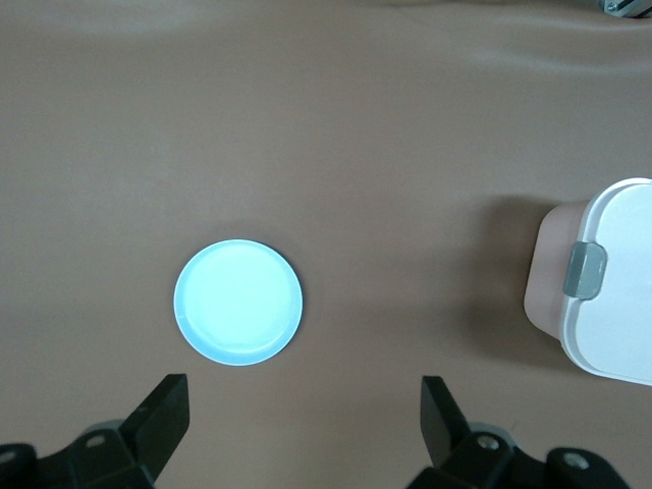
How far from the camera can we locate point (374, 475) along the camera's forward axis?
0.617m

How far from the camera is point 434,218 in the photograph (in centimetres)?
59.6

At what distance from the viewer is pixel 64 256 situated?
578 millimetres

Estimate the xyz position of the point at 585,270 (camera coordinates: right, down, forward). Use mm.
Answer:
(294, 25, 449)

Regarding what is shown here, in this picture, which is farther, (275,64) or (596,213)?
(275,64)

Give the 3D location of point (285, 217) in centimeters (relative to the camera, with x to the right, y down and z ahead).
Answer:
(-6.5, -4.6, 58.8)

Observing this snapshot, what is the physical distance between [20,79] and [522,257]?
0.781m

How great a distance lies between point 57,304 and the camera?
0.582 meters

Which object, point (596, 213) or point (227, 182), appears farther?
point (227, 182)

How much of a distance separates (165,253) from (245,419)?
28.0 cm

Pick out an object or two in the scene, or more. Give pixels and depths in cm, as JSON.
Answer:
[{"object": "light blue plate", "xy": [236, 304], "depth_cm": 58.8}, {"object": "white lidded box", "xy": [611, 295], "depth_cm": 45.2}]

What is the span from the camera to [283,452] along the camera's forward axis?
1.997 ft

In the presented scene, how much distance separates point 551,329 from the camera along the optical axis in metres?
0.519

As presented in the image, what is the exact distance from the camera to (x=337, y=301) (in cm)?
59.8

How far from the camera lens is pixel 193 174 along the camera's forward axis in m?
0.578

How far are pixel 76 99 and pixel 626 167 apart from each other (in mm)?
827

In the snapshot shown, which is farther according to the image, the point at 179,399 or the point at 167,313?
the point at 167,313

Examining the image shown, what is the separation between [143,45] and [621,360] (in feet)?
2.460
